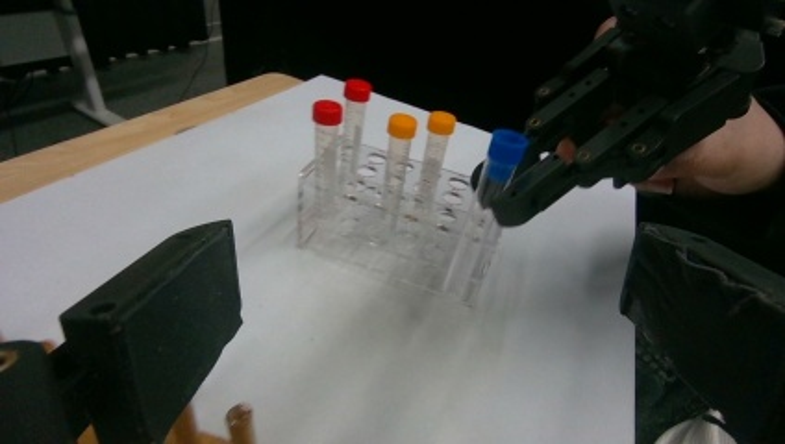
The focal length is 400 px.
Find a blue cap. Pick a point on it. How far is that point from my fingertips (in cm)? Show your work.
Where the fingertips would meet: pixel (426, 249), depth ≈ 11.4 cm
Blue cap: pixel (508, 147), depth ≈ 17.9 cm
Forward = object depth - fingertip depth = 17.9 - 11.4 = 6.5 cm
Right of the fingertips ≈ 4.2 cm
Down from the fingertips ≈ -4.1 cm
Distance = sqrt(forward^2 + right^2 + down^2) = sqrt(6.5^2 + 4.2^2 + (-4.1)^2) = 8.8 cm
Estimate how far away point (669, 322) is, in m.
0.074
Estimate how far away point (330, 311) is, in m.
0.296
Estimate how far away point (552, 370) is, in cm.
28.5
